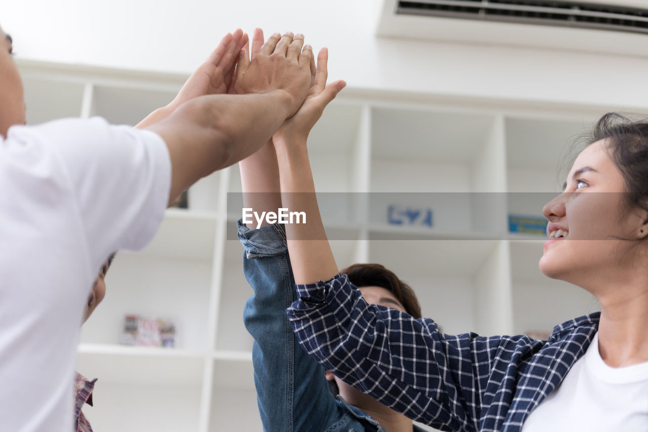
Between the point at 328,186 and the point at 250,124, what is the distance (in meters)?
2.00

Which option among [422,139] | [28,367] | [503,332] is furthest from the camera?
[422,139]

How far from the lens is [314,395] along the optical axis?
121cm

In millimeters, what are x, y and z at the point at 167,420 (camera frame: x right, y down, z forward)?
(-570, 745, 2375)

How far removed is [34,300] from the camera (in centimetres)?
50

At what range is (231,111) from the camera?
709 millimetres

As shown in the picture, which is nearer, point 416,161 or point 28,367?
point 28,367

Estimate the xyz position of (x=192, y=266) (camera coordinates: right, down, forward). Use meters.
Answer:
(-0.52, 0.20, 2.58)

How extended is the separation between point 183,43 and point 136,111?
32 cm

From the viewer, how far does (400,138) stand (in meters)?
2.65

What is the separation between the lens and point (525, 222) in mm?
2607

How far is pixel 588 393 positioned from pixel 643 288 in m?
0.22

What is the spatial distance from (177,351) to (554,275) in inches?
53.6

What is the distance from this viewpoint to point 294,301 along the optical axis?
1140mm

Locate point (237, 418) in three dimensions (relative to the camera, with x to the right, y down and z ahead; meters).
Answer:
(-0.32, 0.74, 2.40)

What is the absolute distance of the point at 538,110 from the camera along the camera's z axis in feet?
8.36

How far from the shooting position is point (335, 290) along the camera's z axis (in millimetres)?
1093

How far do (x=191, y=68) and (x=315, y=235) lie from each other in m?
1.53

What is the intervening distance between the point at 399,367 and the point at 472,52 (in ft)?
5.89

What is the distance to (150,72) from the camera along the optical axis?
239cm

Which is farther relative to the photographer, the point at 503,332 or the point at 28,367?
the point at 503,332

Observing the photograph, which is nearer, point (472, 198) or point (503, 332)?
point (503, 332)

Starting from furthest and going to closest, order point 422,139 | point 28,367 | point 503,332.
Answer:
point 422,139
point 503,332
point 28,367
